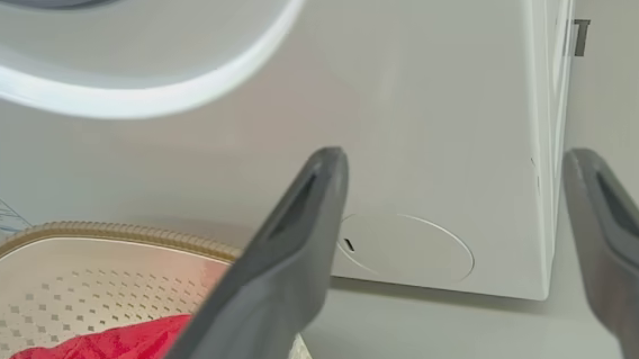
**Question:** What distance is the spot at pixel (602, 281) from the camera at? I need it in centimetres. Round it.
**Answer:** 8 cm

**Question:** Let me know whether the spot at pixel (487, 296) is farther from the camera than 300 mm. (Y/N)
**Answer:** Y

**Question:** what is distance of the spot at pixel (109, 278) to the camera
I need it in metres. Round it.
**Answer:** 0.48 m

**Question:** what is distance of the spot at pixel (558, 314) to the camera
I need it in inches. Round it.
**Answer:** 17 in

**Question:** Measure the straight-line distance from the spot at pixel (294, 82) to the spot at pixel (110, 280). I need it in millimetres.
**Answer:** 264 mm

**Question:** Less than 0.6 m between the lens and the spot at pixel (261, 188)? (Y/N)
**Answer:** Y

